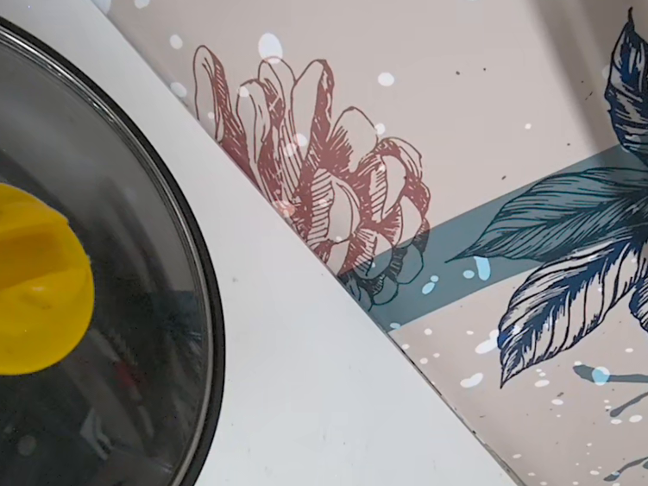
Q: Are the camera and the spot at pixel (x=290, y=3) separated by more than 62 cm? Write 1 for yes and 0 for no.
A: 0
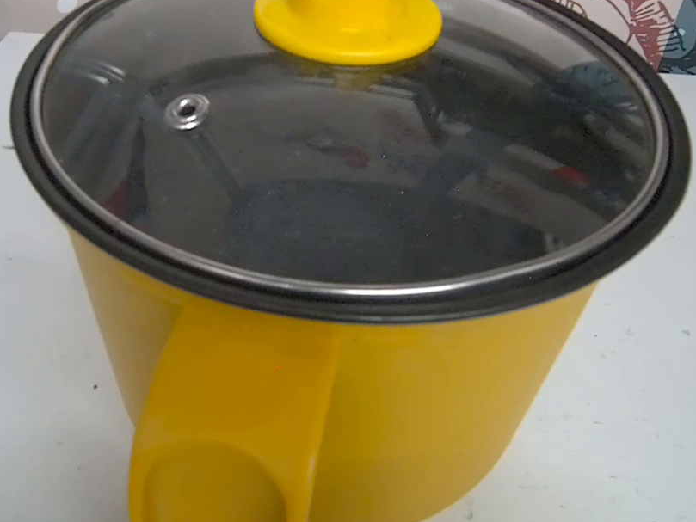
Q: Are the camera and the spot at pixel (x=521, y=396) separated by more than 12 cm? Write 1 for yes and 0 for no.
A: 1
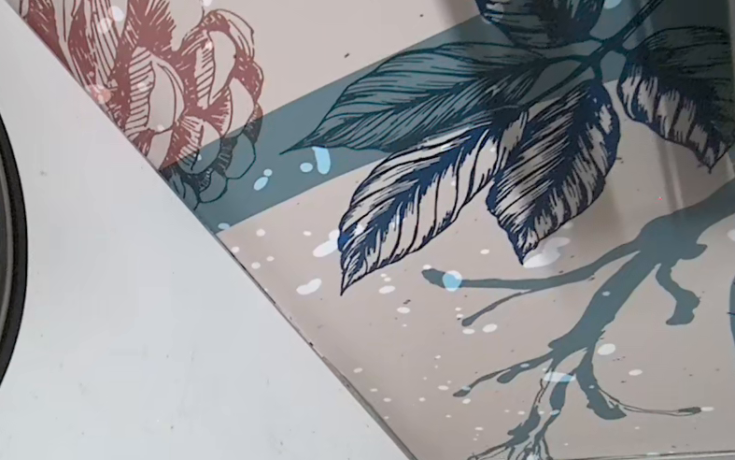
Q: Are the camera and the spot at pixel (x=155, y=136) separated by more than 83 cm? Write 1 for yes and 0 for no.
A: 0
